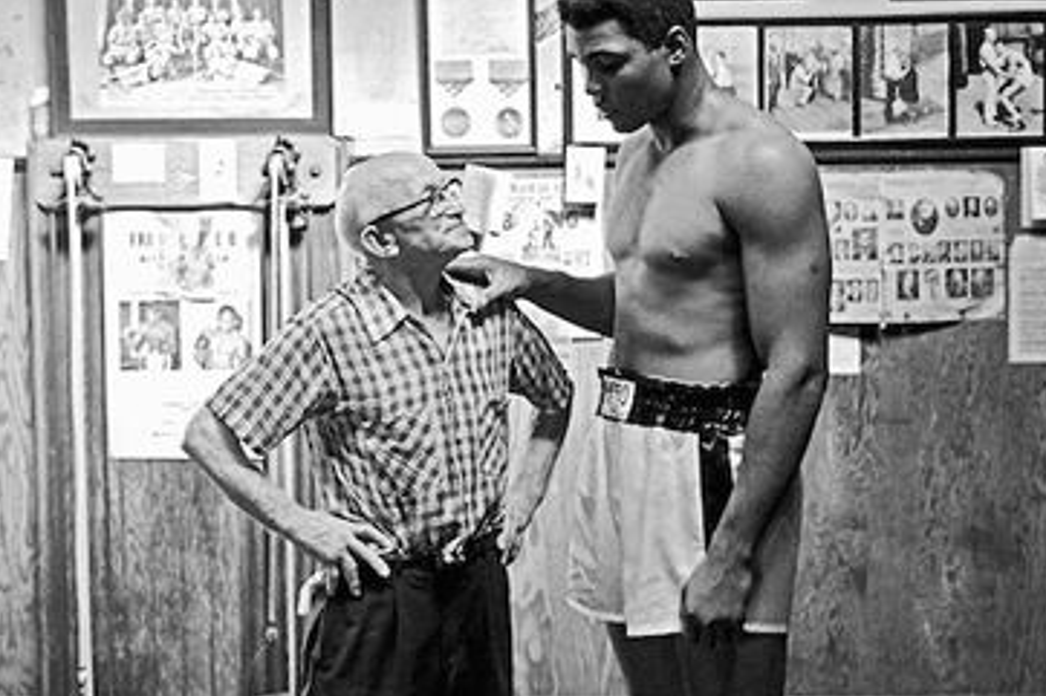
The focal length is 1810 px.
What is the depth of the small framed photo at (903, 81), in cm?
384.8
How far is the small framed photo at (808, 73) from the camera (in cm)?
385.4
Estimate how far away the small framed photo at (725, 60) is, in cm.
384.2
